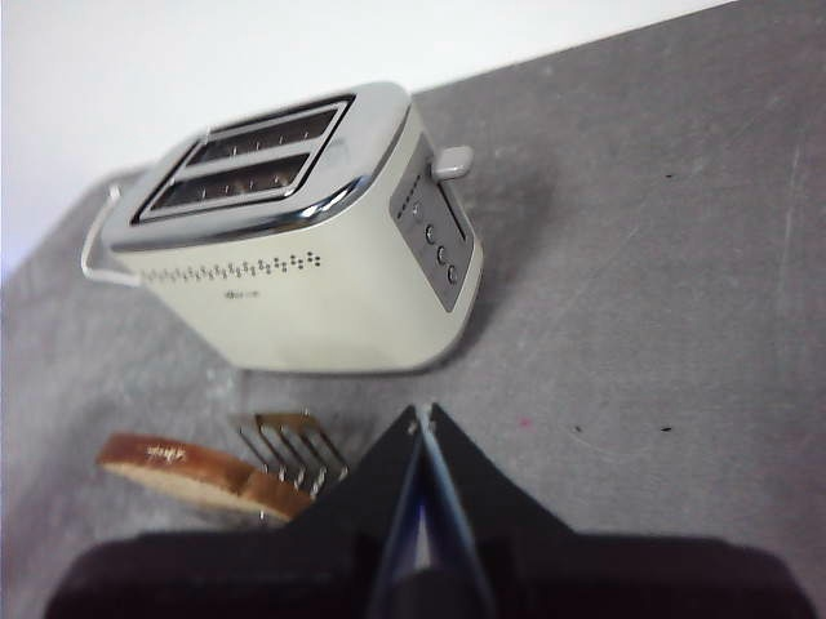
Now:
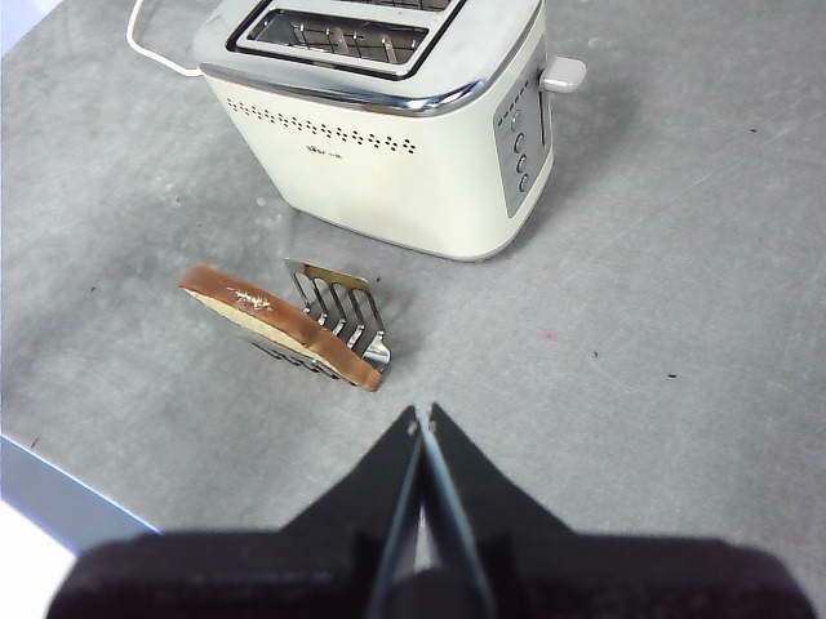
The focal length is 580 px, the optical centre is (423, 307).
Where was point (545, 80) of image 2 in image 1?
[436, 171]
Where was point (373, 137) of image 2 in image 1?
[278, 260]
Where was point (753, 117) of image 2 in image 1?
[664, 166]
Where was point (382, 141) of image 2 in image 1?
[288, 262]
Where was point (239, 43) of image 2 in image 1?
[142, 217]
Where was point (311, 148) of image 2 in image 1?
[229, 294]
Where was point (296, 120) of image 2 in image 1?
[205, 269]
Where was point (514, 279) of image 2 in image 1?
[474, 376]
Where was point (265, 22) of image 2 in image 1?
[167, 197]
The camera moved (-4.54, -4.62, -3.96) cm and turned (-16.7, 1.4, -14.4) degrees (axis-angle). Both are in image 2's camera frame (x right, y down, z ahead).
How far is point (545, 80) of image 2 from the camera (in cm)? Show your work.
Same point in image 1: (436, 171)
Lens distortion: small
With the camera's turn undone = (436, 171) rotated by (16.7, -1.4, 14.4) degrees = (483, -17)
Shift in y = -17 - 80 = -97 px
Pixels from centre = -17 - 307 = -324 px
Depth = (focal length · move down - pixels from centre · move ahead) / shift = (580 · (-4.62) - (-324) · (-3.96)) / (-97) = (-2679.6 - 1283.04) / (-97) = -3962.64 / (-97) = 40.9 cm
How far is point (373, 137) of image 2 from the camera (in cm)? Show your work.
Same point in image 1: (278, 260)
Lens distortion: small
With the camera's turn undone = (278, 260) rotated by (16.7, -1.4, 14.4) degrees = (291, 40)
Shift in y = 40 - 137 = -97 px
Pixels from centre = 40 - 307 = -267 px
Depth = (focal length · move down - pixels from centre · move ahead) / shift = (580 · (-4.62) - (-267) · (-3.96)) / (-97) = (-2679.6 - 1057.32) / (-97) = -3736.92 / (-97) = 38.5 cm
